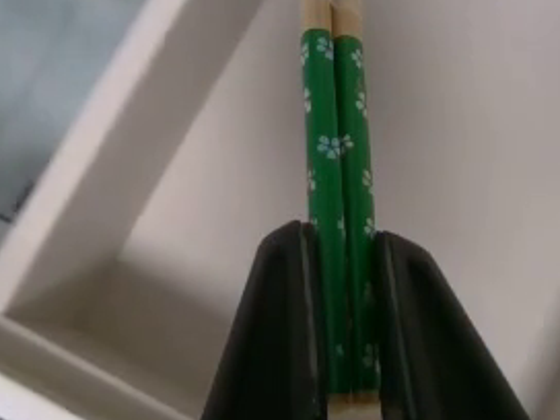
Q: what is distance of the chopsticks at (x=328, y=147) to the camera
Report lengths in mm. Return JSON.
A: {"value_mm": 144}
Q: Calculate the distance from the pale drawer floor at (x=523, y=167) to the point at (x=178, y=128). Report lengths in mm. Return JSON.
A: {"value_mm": 257}
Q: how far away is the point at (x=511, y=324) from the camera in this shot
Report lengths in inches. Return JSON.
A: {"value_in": 19.0}
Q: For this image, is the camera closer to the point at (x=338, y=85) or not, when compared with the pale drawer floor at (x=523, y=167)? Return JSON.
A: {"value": true}
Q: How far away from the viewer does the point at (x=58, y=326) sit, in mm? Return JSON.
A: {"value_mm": 428}
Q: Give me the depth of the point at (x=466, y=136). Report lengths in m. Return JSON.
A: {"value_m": 0.509}
